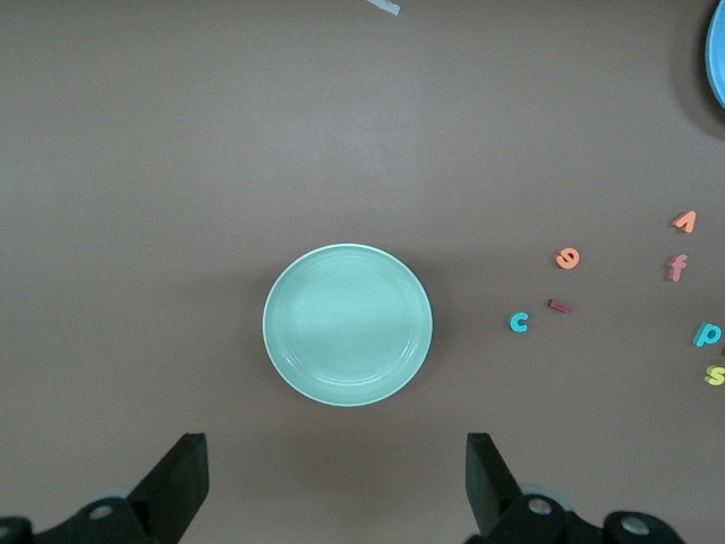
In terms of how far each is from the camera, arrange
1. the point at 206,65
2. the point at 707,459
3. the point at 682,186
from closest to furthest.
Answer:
the point at 206,65 < the point at 682,186 < the point at 707,459

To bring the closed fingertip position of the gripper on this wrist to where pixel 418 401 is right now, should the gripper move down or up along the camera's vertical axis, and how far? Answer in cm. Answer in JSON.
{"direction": "down", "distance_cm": 9.7}

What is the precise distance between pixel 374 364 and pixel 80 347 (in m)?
0.362

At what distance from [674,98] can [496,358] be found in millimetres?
366

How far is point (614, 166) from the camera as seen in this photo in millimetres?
512

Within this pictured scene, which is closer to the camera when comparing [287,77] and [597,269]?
[287,77]

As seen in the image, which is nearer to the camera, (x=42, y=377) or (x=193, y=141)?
(x=193, y=141)

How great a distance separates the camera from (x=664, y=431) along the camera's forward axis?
0.576m

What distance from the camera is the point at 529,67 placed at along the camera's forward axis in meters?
0.489

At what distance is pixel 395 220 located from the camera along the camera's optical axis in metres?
0.517

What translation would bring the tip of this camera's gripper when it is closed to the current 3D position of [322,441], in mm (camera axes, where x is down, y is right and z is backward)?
(151, -46, -402)

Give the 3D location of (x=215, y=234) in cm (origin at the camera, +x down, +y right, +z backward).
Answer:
(-5.0, -17.6, -51.5)

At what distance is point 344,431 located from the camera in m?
0.565

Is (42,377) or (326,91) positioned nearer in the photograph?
(326,91)

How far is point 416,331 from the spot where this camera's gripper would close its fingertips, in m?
0.370

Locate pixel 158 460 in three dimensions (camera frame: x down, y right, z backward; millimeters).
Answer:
(239, -270, -565)

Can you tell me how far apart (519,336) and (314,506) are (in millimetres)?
351

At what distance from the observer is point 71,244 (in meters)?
0.512

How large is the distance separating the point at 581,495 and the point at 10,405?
2.469 ft

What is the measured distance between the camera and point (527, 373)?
55.6cm

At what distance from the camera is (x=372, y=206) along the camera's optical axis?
0.514 meters

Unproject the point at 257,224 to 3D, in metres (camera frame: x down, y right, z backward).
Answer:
(-0.061, -0.127, -0.514)

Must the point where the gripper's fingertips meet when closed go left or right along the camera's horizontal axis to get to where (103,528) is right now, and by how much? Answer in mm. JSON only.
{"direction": "left", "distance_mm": 48}

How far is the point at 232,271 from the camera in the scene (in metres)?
0.523

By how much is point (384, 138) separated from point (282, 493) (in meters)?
0.470

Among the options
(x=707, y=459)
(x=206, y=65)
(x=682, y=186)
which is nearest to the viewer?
(x=206, y=65)

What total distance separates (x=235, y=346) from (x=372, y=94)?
33.9cm
